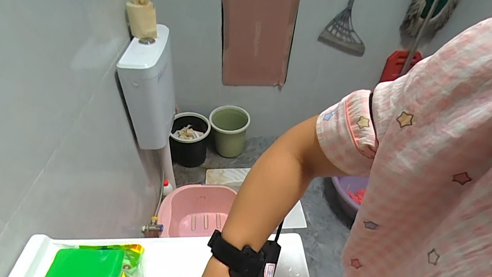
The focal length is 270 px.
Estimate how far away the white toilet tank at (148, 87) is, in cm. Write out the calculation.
Edge pixels: (138, 39), (148, 150)
Real span ~ 43.6 cm
Span in the image = sqrt((148 - 138)**2 + (150 - 39)**2) = 111 px
Distance = focal length * real span / span in the image = 270 * 43.6 / 111 = 106.1 cm
